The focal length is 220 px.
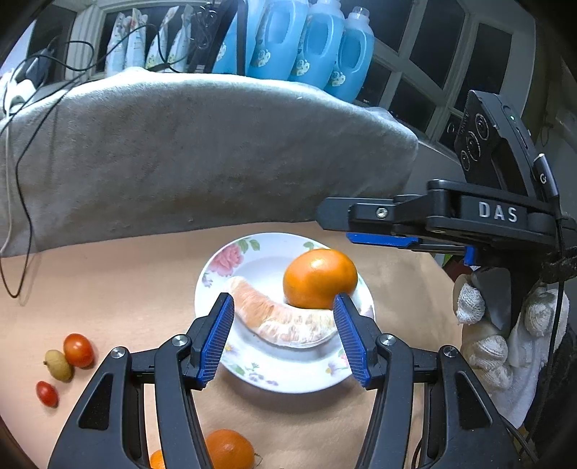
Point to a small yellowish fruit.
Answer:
[58, 365]

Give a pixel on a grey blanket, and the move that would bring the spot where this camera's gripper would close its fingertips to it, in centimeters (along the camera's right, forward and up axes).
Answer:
[216, 152], offset (-7.1, 8.4, 12.7)

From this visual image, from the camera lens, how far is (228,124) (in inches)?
7.79

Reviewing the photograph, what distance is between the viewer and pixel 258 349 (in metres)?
0.179

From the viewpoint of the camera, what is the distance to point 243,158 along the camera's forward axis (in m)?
0.233

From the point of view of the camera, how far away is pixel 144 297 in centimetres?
18.9

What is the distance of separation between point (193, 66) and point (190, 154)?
0.196m

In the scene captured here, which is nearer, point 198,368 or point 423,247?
point 198,368

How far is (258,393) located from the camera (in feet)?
0.512

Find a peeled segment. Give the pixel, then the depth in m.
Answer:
(285, 323), 0.183 m

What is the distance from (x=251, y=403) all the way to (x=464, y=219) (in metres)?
0.193

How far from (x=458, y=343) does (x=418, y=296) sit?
4.19 inches

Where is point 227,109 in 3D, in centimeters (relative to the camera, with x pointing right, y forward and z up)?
(-5.5, 18.5, 12.7)

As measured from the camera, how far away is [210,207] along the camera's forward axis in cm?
26.4

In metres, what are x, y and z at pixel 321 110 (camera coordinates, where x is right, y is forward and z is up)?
(0.043, 0.225, 0.150)

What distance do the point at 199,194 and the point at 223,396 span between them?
0.696ft

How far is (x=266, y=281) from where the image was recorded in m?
0.238

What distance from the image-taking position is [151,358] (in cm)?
6.7

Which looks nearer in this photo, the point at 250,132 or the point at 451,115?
the point at 250,132

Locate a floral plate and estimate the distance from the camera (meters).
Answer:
(213, 285), 0.200 meters
